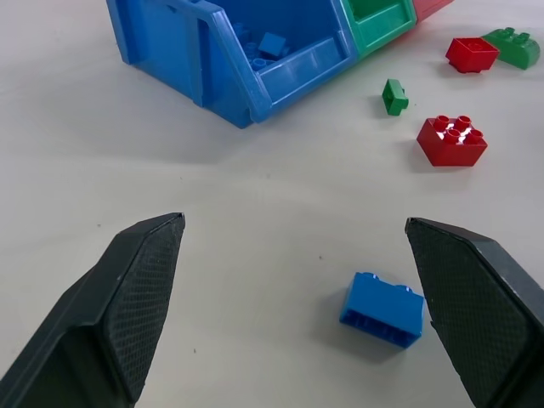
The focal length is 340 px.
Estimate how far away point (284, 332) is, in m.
0.15
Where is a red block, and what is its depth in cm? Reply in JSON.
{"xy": [450, 142], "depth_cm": 21.7}
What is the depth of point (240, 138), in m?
0.24
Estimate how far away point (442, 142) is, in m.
0.22
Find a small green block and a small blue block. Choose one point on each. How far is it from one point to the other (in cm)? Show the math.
Small green block: at (520, 50), depth ≈ 33.5 cm
Small blue block: at (382, 309), depth ≈ 14.1 cm
Gap in the image plane ≈ 28.8 cm
Depth gap = 33.5 - 14.1 = 19.4 cm
Straight-line distance = √(gap in the image plane² + depth gap²) = √(28.8² + 19.4²) = 34.7 cm
